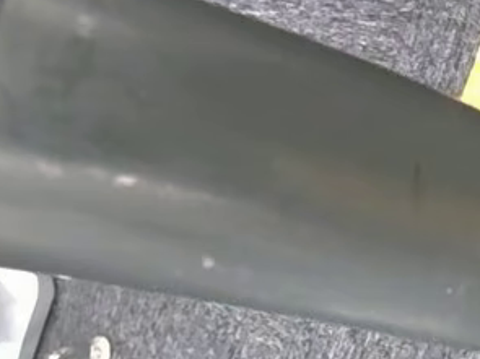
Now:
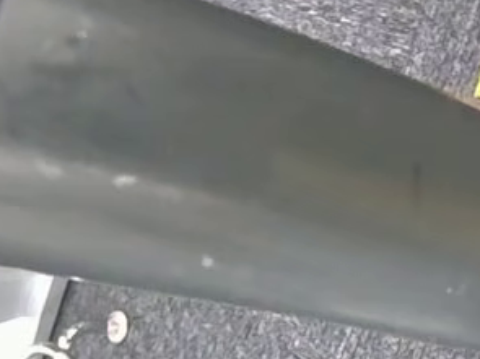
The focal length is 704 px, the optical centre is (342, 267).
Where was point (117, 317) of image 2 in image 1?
[100, 342]
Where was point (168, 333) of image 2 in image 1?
[151, 358]
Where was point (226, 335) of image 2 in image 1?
out of view
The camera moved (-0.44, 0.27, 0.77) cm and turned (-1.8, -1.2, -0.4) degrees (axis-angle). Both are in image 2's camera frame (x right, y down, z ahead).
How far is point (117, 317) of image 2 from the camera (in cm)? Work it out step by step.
Match in image 1: (100, 342)
Lens distortion: small
Corrected for the turn = (100, 342) rotated by (1.8, 1.2, 0.4) degrees = (117, 318)
Disparity in y = 318 - 317 = 1 px, too small to triangulate
Depth by eye: about 121.8 cm
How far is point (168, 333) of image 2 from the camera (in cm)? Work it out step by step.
Match in image 1: (151, 358)
Lens distortion: small
Corrected for the turn = (151, 358) rotated by (1.8, 1.2, 0.4) degrees = (167, 334)
Disparity in x = 167 - 168 = -1 px, too small to triangulate
Depth by eye: about 112.3 cm
